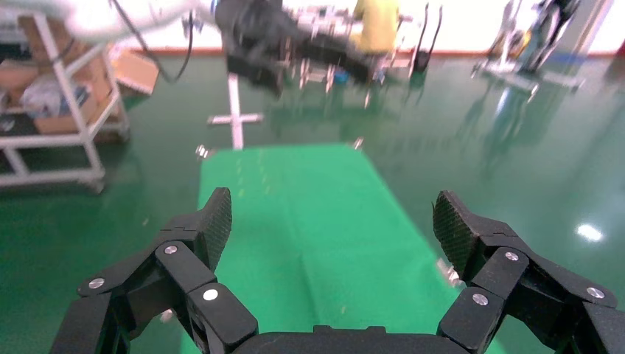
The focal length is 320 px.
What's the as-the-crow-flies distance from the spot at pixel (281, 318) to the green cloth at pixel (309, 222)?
Somewhere around 251mm.
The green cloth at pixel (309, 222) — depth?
It's about 799mm away.
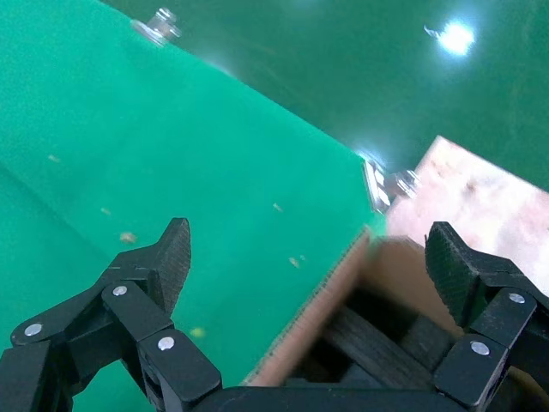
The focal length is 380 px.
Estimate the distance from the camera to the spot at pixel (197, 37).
Looks like 636mm.
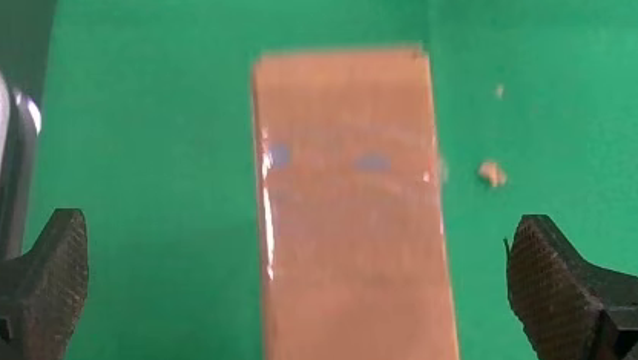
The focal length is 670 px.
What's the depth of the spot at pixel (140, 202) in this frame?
432mm.
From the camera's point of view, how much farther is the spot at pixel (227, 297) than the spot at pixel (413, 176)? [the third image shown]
The spot at pixel (227, 297) is farther by 232mm.
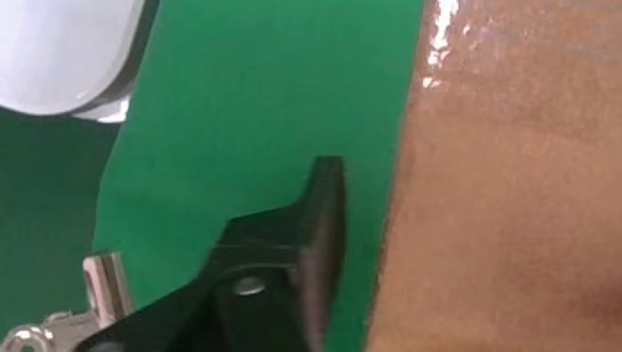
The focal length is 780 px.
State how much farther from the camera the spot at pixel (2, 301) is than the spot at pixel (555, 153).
By about 1105mm.
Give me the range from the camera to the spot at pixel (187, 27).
The spot at pixel (187, 27) sits about 412mm away.
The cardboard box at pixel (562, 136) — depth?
125mm, roughly.
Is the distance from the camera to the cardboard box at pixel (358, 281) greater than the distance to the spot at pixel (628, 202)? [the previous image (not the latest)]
No
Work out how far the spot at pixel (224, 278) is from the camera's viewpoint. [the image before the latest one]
Estimated at 420mm.
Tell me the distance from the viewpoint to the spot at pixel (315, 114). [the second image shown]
Maybe 539mm.
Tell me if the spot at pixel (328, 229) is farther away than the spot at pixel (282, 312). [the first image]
Yes
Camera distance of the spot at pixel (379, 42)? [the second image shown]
I'd say 554mm.
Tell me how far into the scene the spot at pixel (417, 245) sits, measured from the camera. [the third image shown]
Roughly 181mm.
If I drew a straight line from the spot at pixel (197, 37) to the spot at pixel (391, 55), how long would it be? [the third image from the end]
I get 321mm.
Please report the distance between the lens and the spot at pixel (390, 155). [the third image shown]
Approximately 186mm.
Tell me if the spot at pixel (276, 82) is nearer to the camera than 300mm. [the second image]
No
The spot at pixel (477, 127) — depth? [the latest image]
The depth is 128mm.
